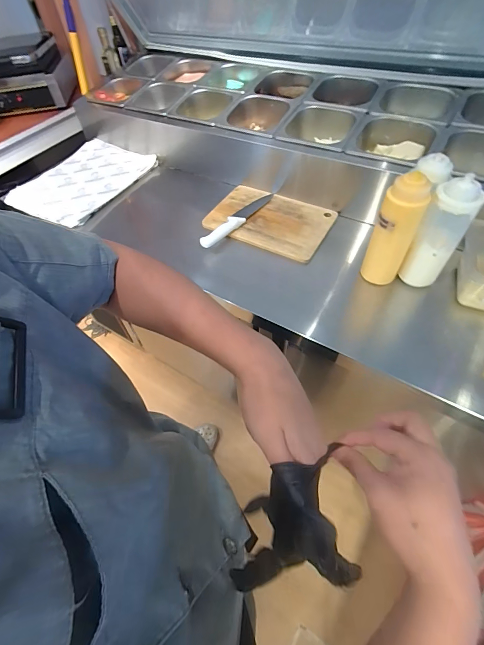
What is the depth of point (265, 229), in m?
0.826
